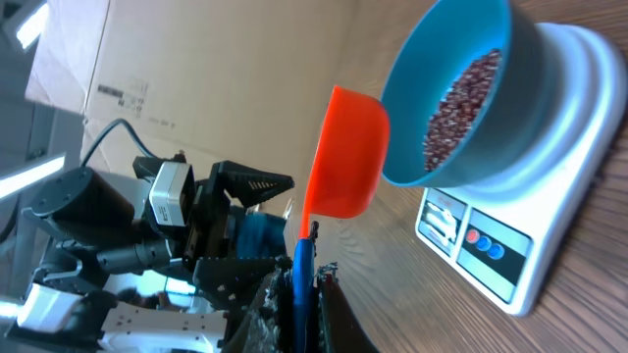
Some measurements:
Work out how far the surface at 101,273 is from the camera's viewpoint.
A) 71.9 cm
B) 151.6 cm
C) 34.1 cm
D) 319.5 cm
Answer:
C
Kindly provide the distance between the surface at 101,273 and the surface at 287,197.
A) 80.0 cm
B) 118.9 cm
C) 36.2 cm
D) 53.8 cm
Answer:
A
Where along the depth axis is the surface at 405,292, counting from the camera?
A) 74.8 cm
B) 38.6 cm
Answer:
B
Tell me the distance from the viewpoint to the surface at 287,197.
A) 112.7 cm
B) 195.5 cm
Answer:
A
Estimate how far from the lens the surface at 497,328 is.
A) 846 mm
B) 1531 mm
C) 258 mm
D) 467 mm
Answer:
C
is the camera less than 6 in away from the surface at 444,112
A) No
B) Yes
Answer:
A
